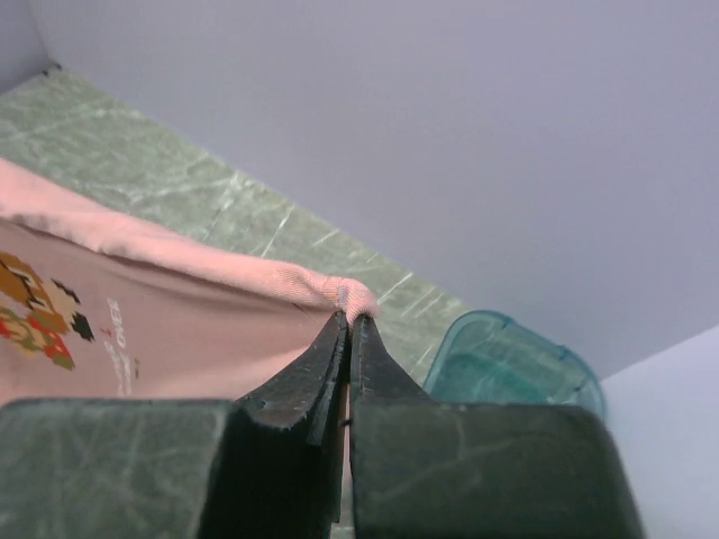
camera range to the point at (314, 186) = 74 centimetres
nearer the camera, the point at (493, 235) or the point at (270, 174) = the point at (493, 235)
depth reading for the point at (63, 438) = 3 centimetres
the point at (198, 204) z distance from camera = 75 centimetres
the point at (170, 188) z distance from camera = 76 centimetres
